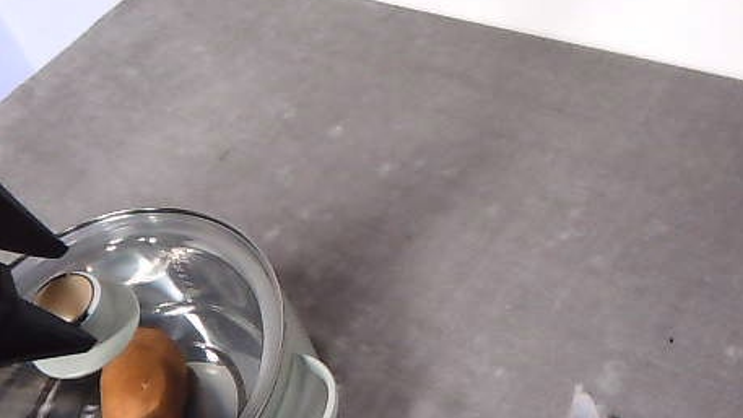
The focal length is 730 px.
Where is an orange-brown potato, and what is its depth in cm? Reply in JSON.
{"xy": [145, 378], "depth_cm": 48.4}
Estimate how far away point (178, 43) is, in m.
0.886
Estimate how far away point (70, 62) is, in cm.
91.0
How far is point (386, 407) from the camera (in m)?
0.546
